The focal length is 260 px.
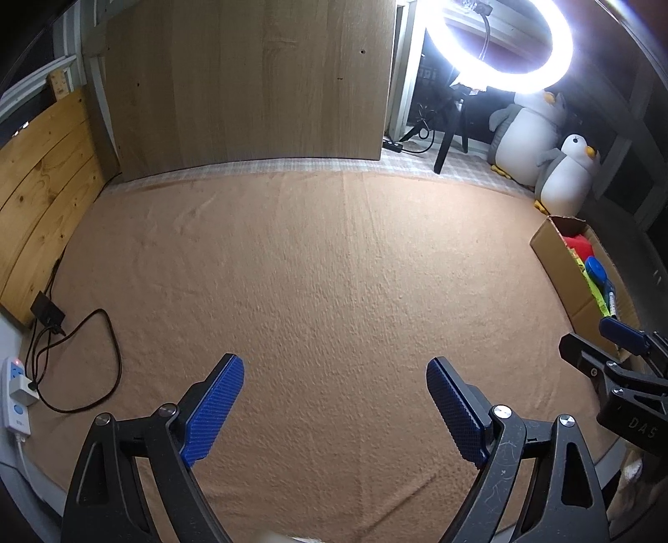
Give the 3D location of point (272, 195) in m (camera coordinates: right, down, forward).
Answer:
(-0.092, -0.130, 0.352)

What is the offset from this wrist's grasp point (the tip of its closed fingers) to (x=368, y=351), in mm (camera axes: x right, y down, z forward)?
(30, 27, 104)

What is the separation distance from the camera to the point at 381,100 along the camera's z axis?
350mm

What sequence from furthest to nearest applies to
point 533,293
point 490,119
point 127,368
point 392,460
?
point 490,119 > point 533,293 > point 127,368 > point 392,460

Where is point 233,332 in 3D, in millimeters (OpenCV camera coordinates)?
(-100, 47, 235)

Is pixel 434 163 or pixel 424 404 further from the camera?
pixel 434 163

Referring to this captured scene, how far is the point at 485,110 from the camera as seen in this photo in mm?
444

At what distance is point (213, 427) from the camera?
75 mm

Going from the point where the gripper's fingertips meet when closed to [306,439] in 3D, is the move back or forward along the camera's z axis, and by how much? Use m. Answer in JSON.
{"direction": "forward", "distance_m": 0.056}

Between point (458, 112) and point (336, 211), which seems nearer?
point (336, 211)

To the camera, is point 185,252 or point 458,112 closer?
point 185,252

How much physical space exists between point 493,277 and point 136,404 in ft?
1.456

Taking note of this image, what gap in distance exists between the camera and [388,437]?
190mm

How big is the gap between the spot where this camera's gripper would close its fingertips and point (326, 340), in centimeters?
10.9

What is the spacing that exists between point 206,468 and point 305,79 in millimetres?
520

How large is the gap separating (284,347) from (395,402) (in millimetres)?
113

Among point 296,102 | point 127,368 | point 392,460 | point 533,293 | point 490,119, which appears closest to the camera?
point 392,460

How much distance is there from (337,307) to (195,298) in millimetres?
156

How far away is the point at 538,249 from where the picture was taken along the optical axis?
1.056ft

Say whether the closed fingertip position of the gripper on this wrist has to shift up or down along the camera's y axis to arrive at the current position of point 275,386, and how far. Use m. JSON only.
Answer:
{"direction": "down", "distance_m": 0.055}

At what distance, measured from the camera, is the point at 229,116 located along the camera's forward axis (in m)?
0.348

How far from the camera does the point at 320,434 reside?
0.190 metres

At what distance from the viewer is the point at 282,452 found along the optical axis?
0.178 m

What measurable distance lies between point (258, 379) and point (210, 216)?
0.239 m

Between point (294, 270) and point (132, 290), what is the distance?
21.6 centimetres

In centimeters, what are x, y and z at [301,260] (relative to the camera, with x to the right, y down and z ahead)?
(-3.9, -2.8, 28.9)

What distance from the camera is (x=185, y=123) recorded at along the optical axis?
338 mm
